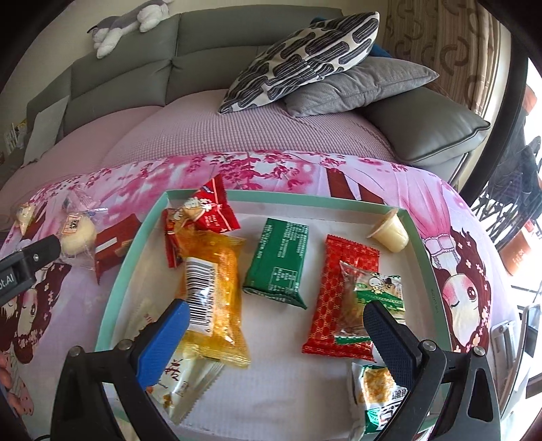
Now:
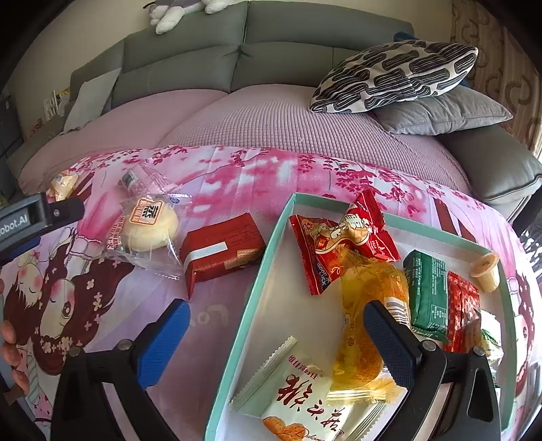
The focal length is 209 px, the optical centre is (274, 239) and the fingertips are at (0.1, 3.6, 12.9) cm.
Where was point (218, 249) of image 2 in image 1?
[111, 242]
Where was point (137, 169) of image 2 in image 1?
[72, 194]
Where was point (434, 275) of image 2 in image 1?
[286, 239]
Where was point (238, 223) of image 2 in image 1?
[126, 222]
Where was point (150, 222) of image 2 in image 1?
[73, 231]
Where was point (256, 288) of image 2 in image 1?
[125, 267]
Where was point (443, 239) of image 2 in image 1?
[322, 204]
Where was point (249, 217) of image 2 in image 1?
[133, 216]
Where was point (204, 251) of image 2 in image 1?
[103, 245]
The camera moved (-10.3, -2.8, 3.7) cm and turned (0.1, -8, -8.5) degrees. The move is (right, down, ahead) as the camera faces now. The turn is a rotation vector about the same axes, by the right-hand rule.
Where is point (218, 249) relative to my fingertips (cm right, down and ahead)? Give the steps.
In image 1: (111, 242)
Lens distortion: too large to triangulate
Estimated depth ≈ 16.0 cm
Right of the camera = (x - centre x) · depth / focal length = (218 - 274) · 16.0 / 209 = -4.3 cm
Down from the camera = (y - centre y) · depth / focal length = (249 - 239) · 16.0 / 209 = 0.8 cm
From the fingertips = (right, down, depth) - fingertips = (-4.3, 0.8, 16.0) - (0.1, 3.6, 12.9) = (-4.4, -2.8, 3.1) cm
Between the fingers? no
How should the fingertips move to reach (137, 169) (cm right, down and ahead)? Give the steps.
In image 1: (72, 194)
Lens distortion: too large to triangulate
Estimated depth ≈ 21.4 cm
Right of the camera ≈ -17.6 cm
Down from the camera ≈ -9.0 cm
From the fingertips = (right, down, depth) - fingertips = (-17.6, -9.0, 21.4) - (0.1, 3.6, 12.9) = (-17.7, -12.6, 8.5) cm
Between the fingers? no
